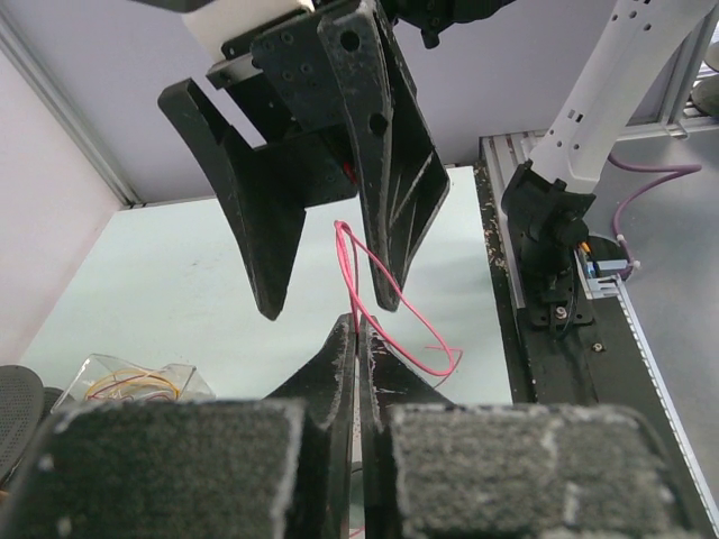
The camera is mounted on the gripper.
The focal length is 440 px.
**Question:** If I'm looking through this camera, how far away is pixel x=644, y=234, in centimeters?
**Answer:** 58.0 cm or so.

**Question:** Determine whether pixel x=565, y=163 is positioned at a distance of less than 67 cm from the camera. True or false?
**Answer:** True.

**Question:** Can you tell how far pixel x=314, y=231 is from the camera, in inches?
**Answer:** The depth is 28.3 in.

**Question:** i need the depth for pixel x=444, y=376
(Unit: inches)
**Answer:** Its depth is about 19.9 in.

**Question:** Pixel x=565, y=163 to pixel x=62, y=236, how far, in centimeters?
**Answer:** About 80.8 cm.

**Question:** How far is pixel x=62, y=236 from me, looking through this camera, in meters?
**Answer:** It's roughly 0.769 m from the lens.

